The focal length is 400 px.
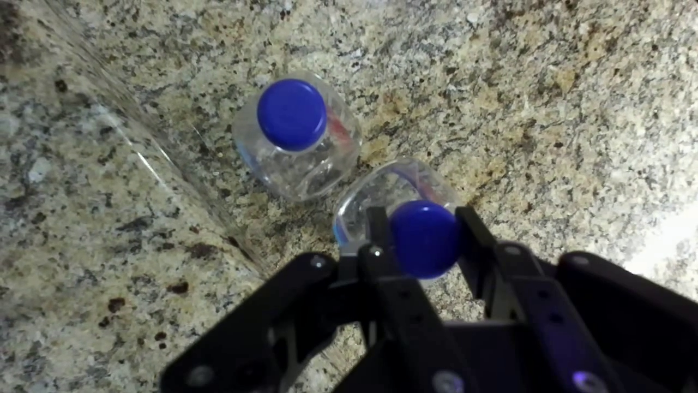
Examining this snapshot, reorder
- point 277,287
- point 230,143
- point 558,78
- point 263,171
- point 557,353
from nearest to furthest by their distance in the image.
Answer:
point 557,353
point 277,287
point 263,171
point 230,143
point 558,78

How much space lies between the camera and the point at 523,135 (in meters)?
0.366

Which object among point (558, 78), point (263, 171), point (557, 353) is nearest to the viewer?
point (557, 353)

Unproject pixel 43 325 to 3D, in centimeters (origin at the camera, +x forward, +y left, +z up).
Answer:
(22.1, 17.0, -7.1)

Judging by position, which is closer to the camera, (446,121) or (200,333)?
(200,333)

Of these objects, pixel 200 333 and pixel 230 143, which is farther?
pixel 230 143

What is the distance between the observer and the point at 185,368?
8.2 centimetres

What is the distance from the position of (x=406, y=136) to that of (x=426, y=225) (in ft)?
0.688

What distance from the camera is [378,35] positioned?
0.358m

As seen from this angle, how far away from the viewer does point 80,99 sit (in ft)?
0.738

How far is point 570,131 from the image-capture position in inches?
14.55

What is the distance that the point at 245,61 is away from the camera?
34.8 cm

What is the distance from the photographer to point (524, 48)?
14.49 inches

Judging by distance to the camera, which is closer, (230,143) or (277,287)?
(277,287)

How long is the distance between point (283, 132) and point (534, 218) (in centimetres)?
28.1

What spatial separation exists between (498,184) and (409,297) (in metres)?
0.294

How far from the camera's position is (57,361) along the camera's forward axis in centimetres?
22.1

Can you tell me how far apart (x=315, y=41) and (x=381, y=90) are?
7.3cm

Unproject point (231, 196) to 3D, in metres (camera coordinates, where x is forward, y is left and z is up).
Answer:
(0.345, 0.103, 0.001)

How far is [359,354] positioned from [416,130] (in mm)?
205

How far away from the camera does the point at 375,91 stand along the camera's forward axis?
356 mm

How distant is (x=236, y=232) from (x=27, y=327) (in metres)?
0.142

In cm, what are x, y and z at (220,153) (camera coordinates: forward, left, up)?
(34.5, 11.3, 3.8)
